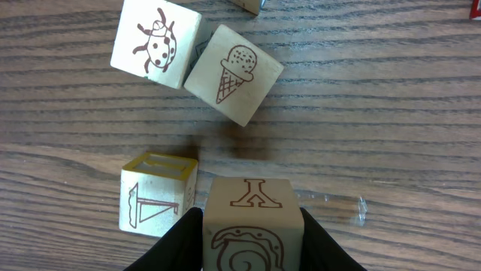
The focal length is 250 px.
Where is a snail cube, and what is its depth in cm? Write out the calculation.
Location: (252, 232)
Edges: (204, 224), (304, 224)
Apparent size = 304 - 204 = 100 px
Actual size ~ 2.9 cm
Distance from the camera = focal length * actual size / apparent size = 250 * 2.9 / 100 = 7.2 cm
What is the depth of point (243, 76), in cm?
9.6
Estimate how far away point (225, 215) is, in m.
0.073
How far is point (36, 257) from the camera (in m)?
0.153
